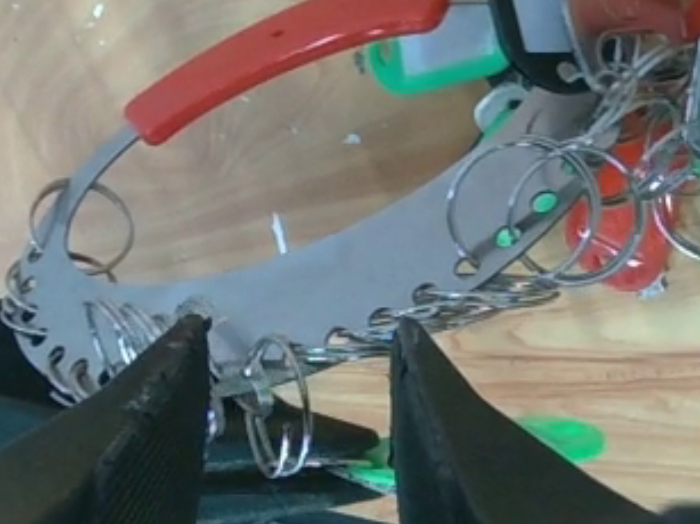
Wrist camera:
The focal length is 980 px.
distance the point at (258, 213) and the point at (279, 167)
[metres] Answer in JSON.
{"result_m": 0.029}

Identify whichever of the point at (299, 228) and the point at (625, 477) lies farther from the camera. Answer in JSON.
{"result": "point at (299, 228)"}

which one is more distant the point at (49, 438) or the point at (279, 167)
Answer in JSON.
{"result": "point at (279, 167)"}

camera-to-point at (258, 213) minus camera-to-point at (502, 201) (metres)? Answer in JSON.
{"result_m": 0.162}

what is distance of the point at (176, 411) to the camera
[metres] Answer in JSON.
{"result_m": 0.116}

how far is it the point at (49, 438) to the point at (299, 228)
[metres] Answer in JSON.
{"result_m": 0.214}

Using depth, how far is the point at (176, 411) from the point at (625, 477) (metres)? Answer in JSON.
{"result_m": 0.165}

